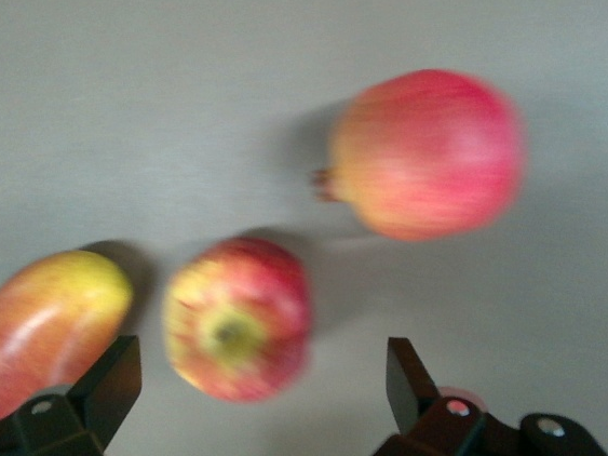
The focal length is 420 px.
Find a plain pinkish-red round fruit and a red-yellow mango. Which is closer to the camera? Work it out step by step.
Plain pinkish-red round fruit: at (428, 155), depth ≈ 15.2 cm
Red-yellow mango: at (38, 333), depth ≈ 19.4 cm
Compare the depths: 15.2 < 19.4
Answer: plain pinkish-red round fruit
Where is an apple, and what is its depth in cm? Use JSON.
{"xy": [237, 333], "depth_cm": 17.2}
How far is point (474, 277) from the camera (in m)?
0.23
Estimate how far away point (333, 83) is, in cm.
22.4
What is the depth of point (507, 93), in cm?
21.8
